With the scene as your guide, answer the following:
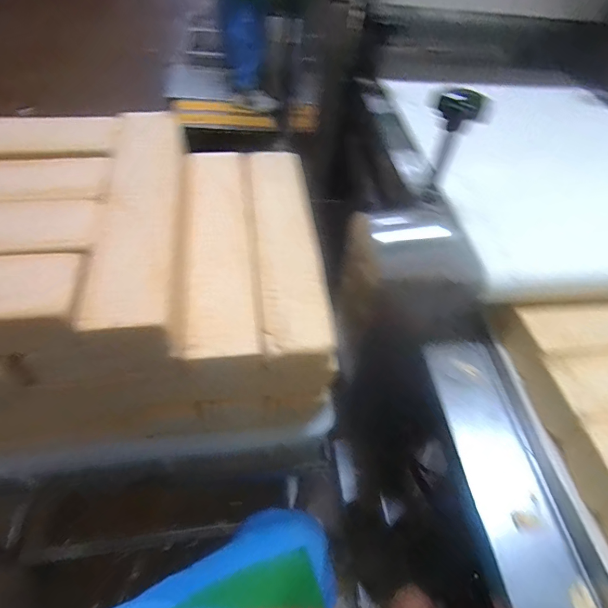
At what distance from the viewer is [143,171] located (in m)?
0.48

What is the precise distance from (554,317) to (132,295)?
470 mm

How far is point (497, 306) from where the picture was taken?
489 millimetres

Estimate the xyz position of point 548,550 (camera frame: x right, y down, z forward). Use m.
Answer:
(0.231, 0.232, 0.380)

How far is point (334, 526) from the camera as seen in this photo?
1.11 metres

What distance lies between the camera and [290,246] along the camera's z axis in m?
0.51

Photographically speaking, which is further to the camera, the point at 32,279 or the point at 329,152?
the point at 329,152

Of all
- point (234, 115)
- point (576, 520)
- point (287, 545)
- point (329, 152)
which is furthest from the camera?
point (234, 115)

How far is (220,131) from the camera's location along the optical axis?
2.07 m

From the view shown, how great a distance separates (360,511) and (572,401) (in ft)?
2.50

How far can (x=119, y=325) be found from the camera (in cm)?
34.9

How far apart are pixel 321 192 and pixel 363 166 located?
164 millimetres

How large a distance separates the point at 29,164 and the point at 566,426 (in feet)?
2.18

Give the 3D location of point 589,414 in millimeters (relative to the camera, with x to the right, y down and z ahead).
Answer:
(291, 113, 414)

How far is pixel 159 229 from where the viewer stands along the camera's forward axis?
16.71 inches

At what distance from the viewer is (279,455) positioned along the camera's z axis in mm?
638

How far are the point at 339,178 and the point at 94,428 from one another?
67.9 cm

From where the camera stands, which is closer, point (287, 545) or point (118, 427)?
point (118, 427)

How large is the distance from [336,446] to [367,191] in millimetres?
671

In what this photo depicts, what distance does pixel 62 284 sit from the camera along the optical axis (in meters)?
0.37

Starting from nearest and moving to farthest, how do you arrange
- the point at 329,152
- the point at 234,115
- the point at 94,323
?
the point at 94,323, the point at 329,152, the point at 234,115

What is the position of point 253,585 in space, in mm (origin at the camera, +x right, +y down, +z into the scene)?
(-66, 365, 525)

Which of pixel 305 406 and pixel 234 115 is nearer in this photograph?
pixel 305 406
